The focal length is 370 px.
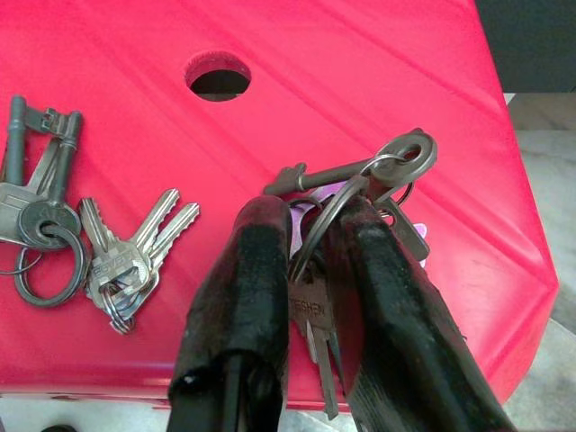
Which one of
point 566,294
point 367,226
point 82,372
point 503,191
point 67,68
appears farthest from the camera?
point 566,294

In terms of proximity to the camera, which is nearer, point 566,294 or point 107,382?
point 107,382

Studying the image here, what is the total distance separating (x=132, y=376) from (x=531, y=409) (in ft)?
1.879

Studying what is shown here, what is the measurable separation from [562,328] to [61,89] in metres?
0.659

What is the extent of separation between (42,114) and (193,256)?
0.089 meters

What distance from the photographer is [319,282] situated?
10.7 cm

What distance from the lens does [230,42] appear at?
7.18 inches

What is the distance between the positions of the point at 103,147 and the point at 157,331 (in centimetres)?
8.2

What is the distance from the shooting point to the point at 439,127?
0.157 m

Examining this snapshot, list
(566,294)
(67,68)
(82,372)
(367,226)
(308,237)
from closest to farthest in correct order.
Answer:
(367,226)
(308,237)
(82,372)
(67,68)
(566,294)

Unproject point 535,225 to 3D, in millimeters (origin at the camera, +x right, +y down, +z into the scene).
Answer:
(94, 6, 137)

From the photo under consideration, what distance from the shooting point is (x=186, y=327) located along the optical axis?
0.065m

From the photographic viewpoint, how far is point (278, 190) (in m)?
0.142

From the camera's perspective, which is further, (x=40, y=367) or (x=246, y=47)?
(x=246, y=47)

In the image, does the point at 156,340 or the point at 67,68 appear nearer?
the point at 156,340

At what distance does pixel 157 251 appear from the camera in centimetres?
13.0

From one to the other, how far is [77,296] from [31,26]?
14.8 cm

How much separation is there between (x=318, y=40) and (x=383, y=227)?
5.36 inches

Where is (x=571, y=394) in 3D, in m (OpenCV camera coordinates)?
(0.383, 0.249, 0.489)

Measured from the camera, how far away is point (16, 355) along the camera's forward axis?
12.0cm

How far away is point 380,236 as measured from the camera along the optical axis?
7.0 cm

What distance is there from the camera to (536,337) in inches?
5.14

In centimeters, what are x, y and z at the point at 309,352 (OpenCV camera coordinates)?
(0.7, 4.5, 11.5)
